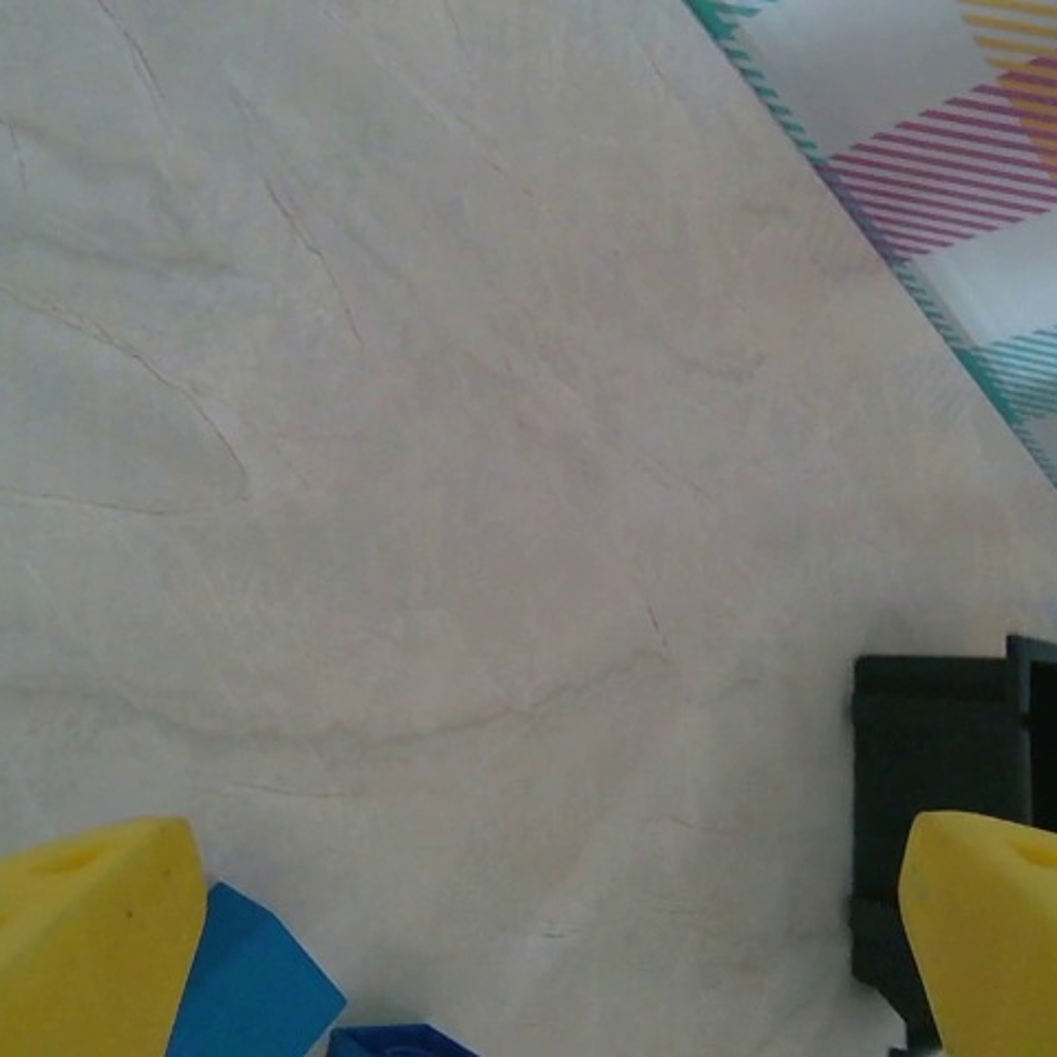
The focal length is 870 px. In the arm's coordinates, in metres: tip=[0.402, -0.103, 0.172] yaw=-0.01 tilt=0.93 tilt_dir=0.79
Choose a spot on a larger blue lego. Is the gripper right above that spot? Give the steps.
Larger blue lego: at (259, 1002)
Going straight down, the gripper lands at: (112, 762)
Offset right in the image ≈ 0.024 m
Offset up in the image ≈ -0.051 m
Image right, in the arm's axes = (cos(yaw), sin(yaw)) = (cos(-0.01), sin(-0.01)) = (1.000, -0.010)
Image up, in the arm's axes = (-sin(yaw), cos(yaw)) = (0.010, 1.000)
Move = offset right × image right + offset up × image up = 0.024 × (1.000, -0.010) + (-0.051) × (0.010, 1.000) = (0.023, -0.051) m
New position = tip + move = (0.402, -0.103) + (0.023, -0.051) = (0.425, -0.154) m
Length of the move = √(0.023² + (-0.051)²) = 0.056 m
Lined up (within 0.02 m)? 0.056 ≥ 0.02, so no
